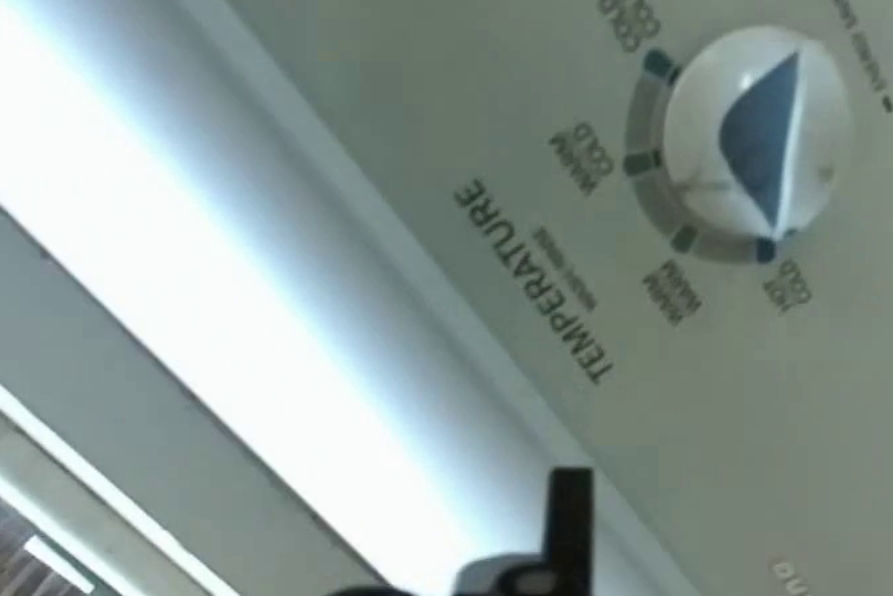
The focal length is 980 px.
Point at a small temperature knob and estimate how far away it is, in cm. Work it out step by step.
Location: (760, 104)
Opposite edges: (723, 232), (790, 31)
Size in pixels = sqrt((790 - 723)**2 + (232 - 31)**2) = 212 px
Actual size ~ 4.0 cm
Depth = focal length * actual size / size in pixels = 980 * 4.0 / 212 = 18.5 cm
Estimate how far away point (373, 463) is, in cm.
19.5
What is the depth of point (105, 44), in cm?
14.4
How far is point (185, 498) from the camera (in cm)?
37.4
